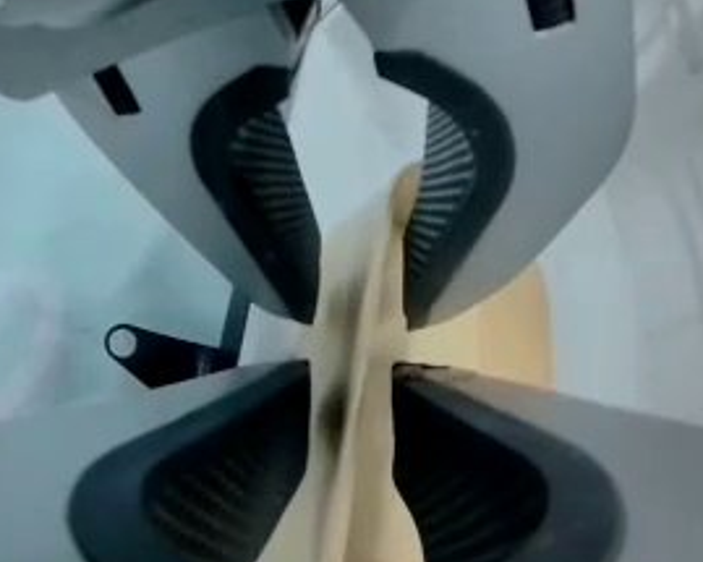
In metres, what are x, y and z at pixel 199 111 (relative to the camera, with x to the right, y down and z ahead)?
(-0.036, -0.038, 0.083)

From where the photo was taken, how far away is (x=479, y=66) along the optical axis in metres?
0.067

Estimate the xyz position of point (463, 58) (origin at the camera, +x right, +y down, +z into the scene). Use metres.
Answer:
(0.022, -0.042, 0.066)

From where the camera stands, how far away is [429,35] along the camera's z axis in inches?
2.46

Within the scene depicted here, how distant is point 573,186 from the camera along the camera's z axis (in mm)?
72

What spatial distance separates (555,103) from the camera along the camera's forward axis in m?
0.071

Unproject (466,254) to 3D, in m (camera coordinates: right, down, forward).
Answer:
(0.025, -0.005, 0.083)

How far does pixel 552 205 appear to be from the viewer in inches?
2.93

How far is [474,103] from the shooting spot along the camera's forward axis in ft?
0.192

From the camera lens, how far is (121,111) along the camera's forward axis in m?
0.083

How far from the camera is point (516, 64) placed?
0.214 feet

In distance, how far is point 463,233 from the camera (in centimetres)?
7.9
